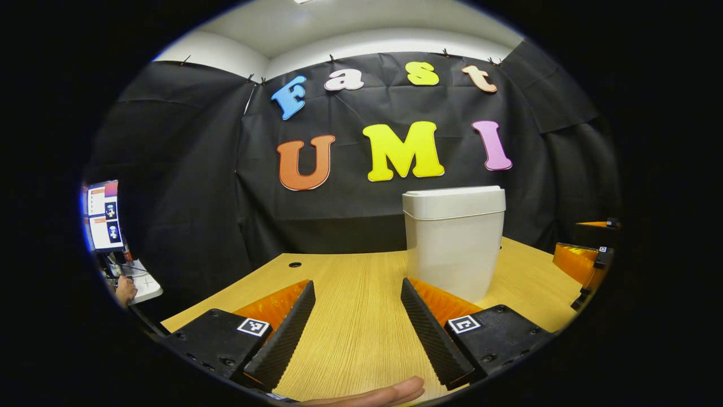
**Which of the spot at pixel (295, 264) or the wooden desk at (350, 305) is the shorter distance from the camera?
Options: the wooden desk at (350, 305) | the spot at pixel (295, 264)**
the wooden desk at (350, 305)

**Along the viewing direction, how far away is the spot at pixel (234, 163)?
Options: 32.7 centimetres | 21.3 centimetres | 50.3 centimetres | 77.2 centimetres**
77.2 centimetres

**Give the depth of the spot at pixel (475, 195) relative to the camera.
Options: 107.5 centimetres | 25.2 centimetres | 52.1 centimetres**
25.2 centimetres

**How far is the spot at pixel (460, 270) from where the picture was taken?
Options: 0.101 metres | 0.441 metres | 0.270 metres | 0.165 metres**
0.270 metres

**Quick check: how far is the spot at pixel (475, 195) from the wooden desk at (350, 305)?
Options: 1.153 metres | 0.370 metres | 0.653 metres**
0.370 metres

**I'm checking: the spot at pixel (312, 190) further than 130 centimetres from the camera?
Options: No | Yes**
No

